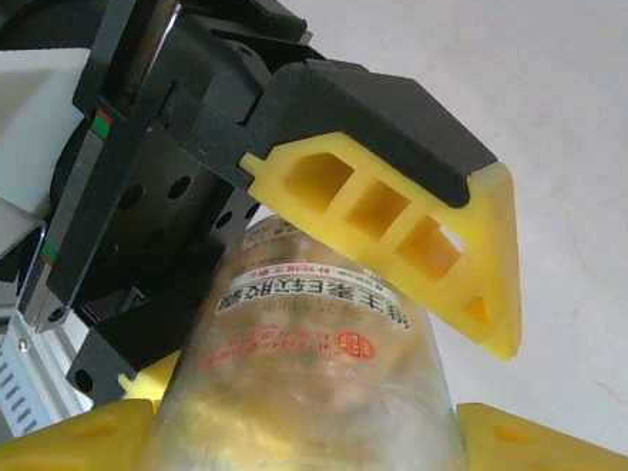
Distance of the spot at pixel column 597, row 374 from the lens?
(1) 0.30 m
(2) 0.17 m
1
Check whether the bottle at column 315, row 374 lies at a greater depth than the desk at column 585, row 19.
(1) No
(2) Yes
1
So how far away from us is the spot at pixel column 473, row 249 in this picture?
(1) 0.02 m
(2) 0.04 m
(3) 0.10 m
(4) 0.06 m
3
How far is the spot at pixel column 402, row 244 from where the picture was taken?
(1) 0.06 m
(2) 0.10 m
2
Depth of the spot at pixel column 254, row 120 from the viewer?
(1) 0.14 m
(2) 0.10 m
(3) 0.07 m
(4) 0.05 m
2
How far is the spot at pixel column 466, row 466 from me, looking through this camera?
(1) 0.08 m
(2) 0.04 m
1
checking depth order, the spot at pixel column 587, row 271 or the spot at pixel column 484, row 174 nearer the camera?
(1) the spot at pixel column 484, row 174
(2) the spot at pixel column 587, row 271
1
